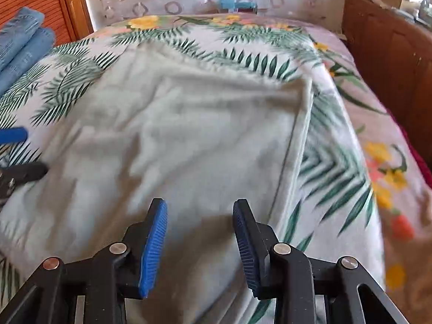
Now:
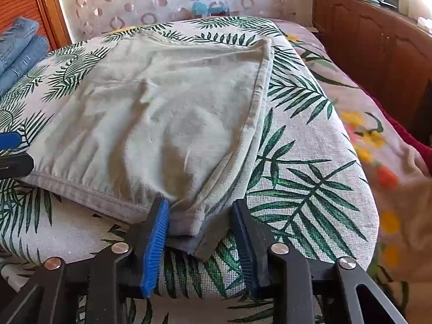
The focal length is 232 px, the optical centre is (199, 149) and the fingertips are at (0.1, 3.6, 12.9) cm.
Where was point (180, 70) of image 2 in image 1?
[190, 114]
